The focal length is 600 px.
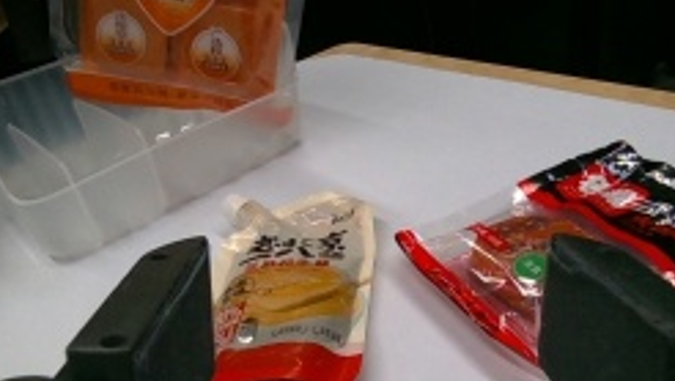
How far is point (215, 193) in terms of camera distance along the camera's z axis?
43.6 centimetres

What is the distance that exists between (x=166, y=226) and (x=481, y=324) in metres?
0.234

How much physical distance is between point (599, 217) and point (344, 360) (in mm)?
152

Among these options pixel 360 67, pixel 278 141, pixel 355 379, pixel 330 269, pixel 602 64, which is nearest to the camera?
pixel 355 379

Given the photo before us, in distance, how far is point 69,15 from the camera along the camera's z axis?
43.3 centimetres

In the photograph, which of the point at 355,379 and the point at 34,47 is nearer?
the point at 355,379

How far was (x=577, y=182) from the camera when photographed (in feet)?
1.104

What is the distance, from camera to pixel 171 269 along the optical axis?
0.289ft

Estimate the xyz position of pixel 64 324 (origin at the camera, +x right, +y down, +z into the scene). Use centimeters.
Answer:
(-15.3, 7.5, 32.6)

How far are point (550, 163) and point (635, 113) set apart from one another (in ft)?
0.305

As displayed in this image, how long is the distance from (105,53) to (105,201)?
0.407ft

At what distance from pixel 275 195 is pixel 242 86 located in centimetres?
9.2

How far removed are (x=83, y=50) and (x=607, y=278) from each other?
1.430 ft

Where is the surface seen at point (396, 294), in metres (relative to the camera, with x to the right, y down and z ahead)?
(0.030, 0.054, 0.303)

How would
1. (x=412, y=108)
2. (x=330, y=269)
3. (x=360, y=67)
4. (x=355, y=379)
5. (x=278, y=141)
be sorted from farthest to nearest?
1. (x=360, y=67)
2. (x=412, y=108)
3. (x=278, y=141)
4. (x=330, y=269)
5. (x=355, y=379)

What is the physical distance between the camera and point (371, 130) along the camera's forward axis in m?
0.486

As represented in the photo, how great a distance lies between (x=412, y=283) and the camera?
31.0 cm

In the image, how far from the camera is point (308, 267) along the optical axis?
0.306 meters

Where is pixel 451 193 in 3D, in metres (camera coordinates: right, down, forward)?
(0.072, 0.002, 0.382)

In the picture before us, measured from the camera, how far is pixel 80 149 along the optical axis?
0.490 metres

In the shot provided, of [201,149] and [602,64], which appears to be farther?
[602,64]

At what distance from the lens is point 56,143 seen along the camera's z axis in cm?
47.7
